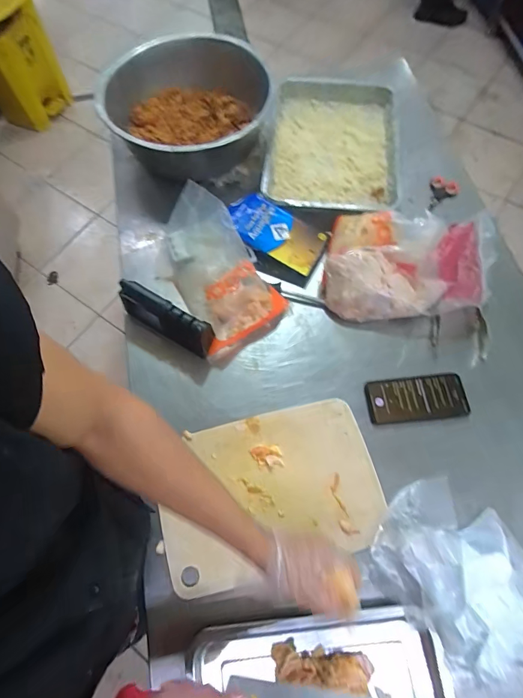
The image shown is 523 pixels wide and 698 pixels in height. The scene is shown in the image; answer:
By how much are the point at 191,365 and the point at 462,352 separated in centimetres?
49.7

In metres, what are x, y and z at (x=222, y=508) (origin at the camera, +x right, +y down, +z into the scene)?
(-0.048, 0.187, 0.442)

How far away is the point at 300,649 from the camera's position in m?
0.533

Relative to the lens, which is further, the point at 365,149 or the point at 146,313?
the point at 365,149

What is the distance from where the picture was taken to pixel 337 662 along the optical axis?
0.517m

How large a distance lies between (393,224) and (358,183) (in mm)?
237

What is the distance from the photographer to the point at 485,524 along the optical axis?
0.602 meters

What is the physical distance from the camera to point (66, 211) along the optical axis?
183.5 centimetres

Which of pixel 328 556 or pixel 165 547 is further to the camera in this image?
pixel 165 547

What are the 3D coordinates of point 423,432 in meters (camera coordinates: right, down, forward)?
(0.277, 0.143, 0.664)

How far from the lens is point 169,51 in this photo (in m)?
0.840

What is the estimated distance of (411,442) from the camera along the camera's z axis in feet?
2.161

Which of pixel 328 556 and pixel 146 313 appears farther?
pixel 146 313

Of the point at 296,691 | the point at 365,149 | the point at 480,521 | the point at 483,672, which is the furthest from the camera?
the point at 365,149

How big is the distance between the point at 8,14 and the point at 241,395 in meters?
2.168

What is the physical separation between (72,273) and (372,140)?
1396 millimetres

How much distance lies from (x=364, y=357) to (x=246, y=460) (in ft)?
0.950

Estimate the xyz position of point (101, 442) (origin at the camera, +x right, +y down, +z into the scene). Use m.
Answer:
(-0.161, 0.093, 0.371)

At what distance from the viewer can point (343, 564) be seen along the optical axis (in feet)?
1.501

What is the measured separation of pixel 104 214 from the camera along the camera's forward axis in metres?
1.893

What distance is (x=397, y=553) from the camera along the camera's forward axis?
560 millimetres

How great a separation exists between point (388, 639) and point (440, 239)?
2.046 feet

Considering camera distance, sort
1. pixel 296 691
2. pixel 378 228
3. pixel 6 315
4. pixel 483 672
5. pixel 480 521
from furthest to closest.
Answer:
1. pixel 378 228
2. pixel 480 521
3. pixel 483 672
4. pixel 296 691
5. pixel 6 315
